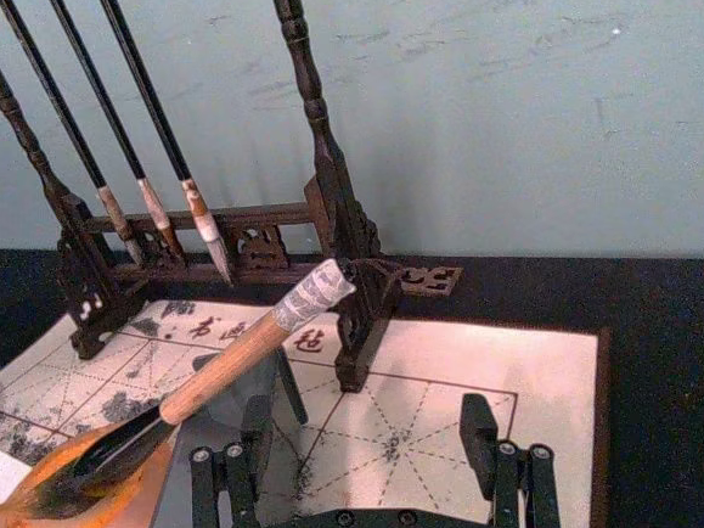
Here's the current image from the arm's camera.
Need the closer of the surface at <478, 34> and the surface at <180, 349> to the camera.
Looks like the surface at <478, 34>.
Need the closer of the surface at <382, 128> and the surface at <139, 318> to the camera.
Looks like the surface at <382, 128>.
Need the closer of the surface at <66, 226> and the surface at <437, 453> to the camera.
Looks like the surface at <437, 453>.
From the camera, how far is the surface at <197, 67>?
Approximately 41.0 cm.
